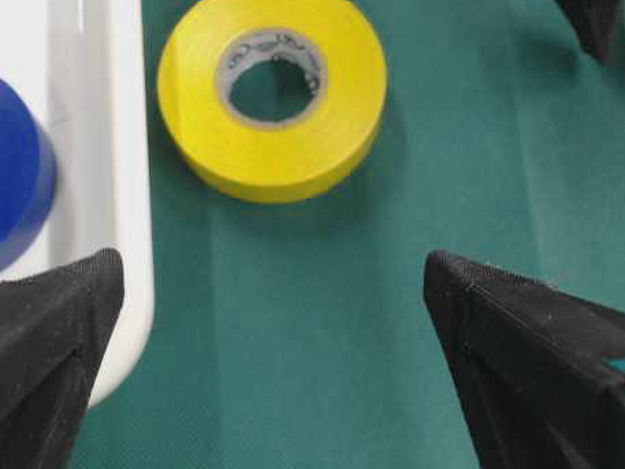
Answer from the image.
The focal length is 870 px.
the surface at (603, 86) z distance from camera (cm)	30
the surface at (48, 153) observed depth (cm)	28
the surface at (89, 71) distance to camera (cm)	29
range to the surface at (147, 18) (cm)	30
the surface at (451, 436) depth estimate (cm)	27
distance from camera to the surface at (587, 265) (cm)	28
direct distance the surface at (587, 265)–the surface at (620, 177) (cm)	3
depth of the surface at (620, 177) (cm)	29
